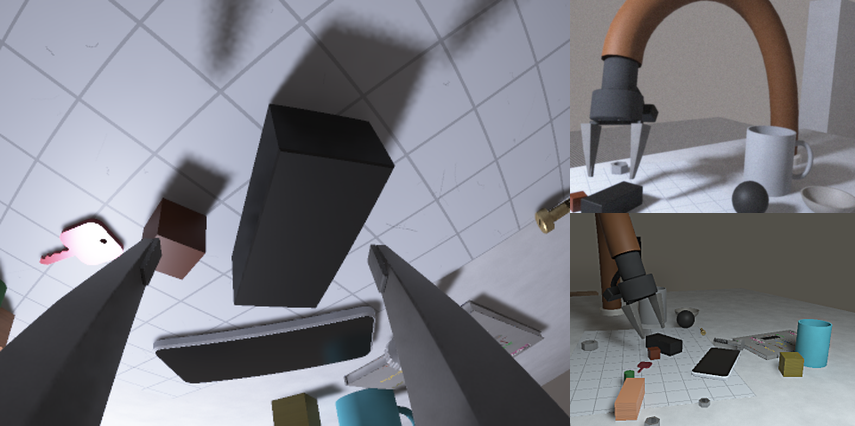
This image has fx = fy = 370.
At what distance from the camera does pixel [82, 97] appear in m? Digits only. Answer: 0.118
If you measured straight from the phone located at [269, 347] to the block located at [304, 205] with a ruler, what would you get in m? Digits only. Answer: 0.159
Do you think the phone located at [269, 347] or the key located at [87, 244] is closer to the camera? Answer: key
